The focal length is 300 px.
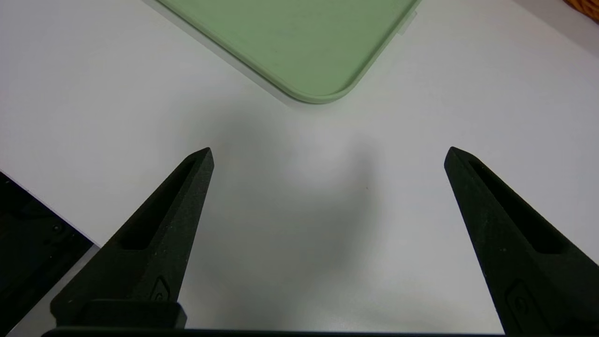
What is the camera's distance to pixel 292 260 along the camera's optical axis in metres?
0.183

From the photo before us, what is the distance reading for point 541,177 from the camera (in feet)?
0.750

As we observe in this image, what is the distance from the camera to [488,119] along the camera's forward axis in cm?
23.6

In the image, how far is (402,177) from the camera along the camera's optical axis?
210 mm

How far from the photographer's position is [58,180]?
0.174 metres

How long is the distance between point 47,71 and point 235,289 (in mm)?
181

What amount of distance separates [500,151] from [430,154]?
0.059 meters

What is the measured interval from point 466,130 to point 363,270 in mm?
134

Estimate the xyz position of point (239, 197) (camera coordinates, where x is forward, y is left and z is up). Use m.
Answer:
(0.188, 0.039, -0.017)

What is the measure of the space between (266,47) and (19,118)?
16.0cm

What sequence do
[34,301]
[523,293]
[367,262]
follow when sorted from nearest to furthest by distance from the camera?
[523,293], [367,262], [34,301]

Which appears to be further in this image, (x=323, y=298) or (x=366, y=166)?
(x=366, y=166)

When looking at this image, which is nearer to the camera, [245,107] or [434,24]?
[245,107]

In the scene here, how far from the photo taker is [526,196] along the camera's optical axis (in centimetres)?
22.2

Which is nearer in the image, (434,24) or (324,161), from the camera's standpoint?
(324,161)

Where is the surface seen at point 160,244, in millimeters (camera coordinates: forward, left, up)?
(75, 35, -18)

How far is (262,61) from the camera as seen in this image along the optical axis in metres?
0.215

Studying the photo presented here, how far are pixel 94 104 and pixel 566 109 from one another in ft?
1.176

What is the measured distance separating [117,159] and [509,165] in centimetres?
27.2

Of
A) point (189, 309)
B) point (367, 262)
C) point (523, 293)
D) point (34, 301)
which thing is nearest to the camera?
point (523, 293)

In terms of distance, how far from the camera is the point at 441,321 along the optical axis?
7.31 inches

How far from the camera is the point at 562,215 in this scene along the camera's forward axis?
0.222 m

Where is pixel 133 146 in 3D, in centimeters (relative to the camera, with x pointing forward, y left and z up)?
(18.7, 10.4, 1.5)
